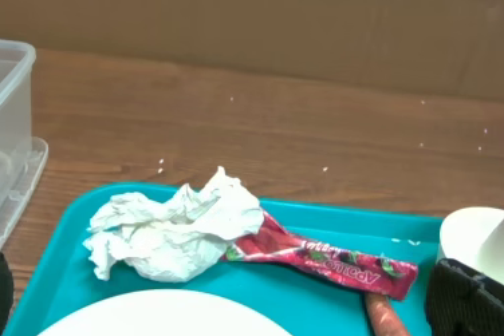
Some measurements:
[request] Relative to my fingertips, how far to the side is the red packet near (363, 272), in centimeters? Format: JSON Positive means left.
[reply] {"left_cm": -9.4}
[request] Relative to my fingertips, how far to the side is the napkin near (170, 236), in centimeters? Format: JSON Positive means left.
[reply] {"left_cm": 3.2}
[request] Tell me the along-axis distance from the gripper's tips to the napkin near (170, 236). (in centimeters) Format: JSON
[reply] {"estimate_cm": 14.4}
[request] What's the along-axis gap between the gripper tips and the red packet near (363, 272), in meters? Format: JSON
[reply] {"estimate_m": 0.142}
